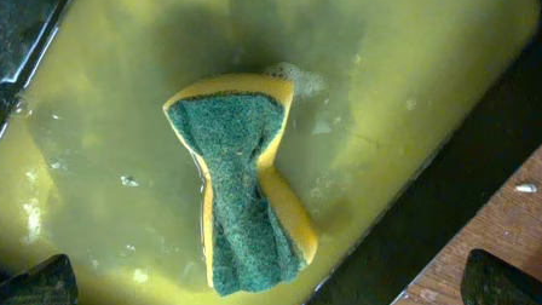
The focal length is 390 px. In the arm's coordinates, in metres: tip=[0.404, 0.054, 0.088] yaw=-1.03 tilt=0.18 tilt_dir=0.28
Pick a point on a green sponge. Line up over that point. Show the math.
Green sponge: pixel (226, 114)
Going straight down, the gripper lands at: (261, 174)
Error right in the picture ~ -0.013 m
Error up in the picture ~ 0.025 m
Picture right, in the arm's axes = (cos(yaw), sin(yaw)) = (cos(-1.03), sin(-1.03)) = (0.515, -0.857)
Picture up, in the arm's axes = (-sin(yaw), cos(yaw)) = (0.857, 0.515)
Move = error right * picture right + error up * picture up = -0.013 * (0.515, -0.857) + 0.025 * (0.857, 0.515) = (0.015, 0.024) m
Goal = tip + move = (0.404, 0.054) + (0.015, 0.024) = (0.419, 0.078) m
Length of the move = sqrt(0.015**2 + 0.024**2) = 0.028 m
Lined up already (within 0.02 m)? 0.028 >= 0.02, so no
